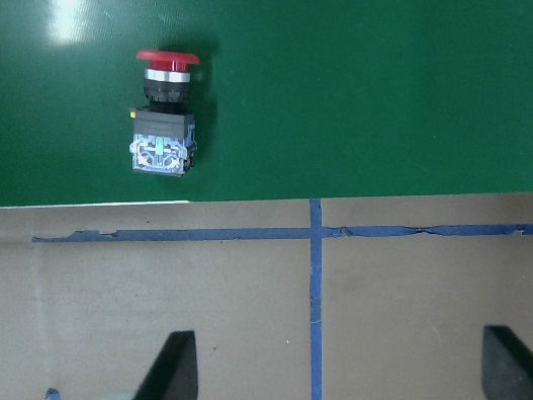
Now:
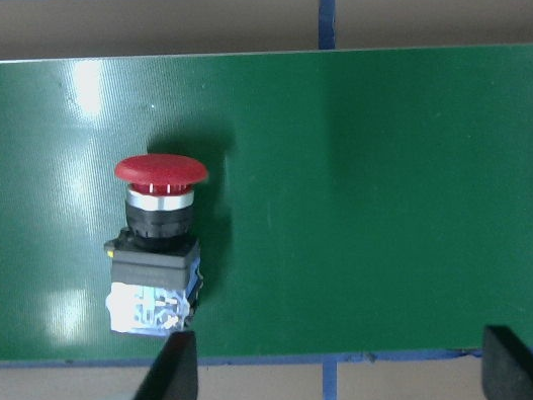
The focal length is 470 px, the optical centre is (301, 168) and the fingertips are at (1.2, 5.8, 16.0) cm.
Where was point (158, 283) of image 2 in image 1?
[166, 133]
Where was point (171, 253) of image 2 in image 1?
[175, 113]
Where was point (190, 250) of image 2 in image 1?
[188, 114]
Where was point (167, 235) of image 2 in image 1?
[172, 100]
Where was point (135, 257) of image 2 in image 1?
[150, 116]
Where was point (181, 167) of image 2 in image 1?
[183, 57]
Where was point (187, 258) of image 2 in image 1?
[186, 118]
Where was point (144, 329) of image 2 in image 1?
[155, 168]
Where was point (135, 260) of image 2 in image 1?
[150, 118]
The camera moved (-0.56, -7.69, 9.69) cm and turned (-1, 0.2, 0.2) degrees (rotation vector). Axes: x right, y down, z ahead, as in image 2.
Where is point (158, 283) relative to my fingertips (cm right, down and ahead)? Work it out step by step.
Same point in image 1: (166, 133)
Lens distortion: small
Without the rotation = (166, 133) rotated by (1, -0.2, -0.2) degrees = (164, 125)
Disparity in y = 125 - 283 = -158 px
Pixels from centre = 125 - 168 = -43 px
Depth = (focal length * move down - pixels from centre * move ahead) / disparity = (470 * (-7.69) - (-43) * 9.69) / (-158) = (-3614.3 - (-416.67)) / (-158) = -3197.63 / (-158) = 20.2 cm
Right of the camera = (x - centre x) * depth / focal length = (158 - 301) * 20.2 / 470 = -6.1 cm
Down from the camera = (y - centre y) * depth / focal length = (283 - 168) * 20.2 / 470 = 4.9 cm
Offset = (right, down, depth) - fingertips = (-6.1, 4.9, 20.2) - (1.2, 5.8, 16.0) = (-7.3, -0.9, 4.2) cm
Would the fingertips close on that exact spot? no
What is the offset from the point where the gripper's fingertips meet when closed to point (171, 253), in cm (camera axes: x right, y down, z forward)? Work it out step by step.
Same point in image 1: (175, 113)
Lens distortion: small
Without the rotation = (175, 113) rotated by (1, -0.2, -0.2) degrees = (173, 105)
Disparity in y = 105 - 253 = -148 px
Pixels from centre = 105 - 168 = -63 px
Depth = (focal length * move down - pixels from centre * move ahead) / disparity = (470 * (-7.69) - (-63) * 9.69) / (-148) = (-3614.3 - (-610.47)) / (-148) = -3003.83 / (-148) = 20.3 cm
Right of the camera = (x - centre x) * depth / focal length = (171 - 301) * 20.3 / 470 = -5.6 cm
Down from the camera = (y - centre y) * depth / focal length = (253 - 168) * 20.3 / 470 = 3.7 cm
Offset = (right, down, depth) - fingertips = (-5.6, 3.7, 20.3) - (1.2, 5.8, 16.0) = (-6.8, -2.1, 4.3) cm
Would the fingertips close on that exact spot? no
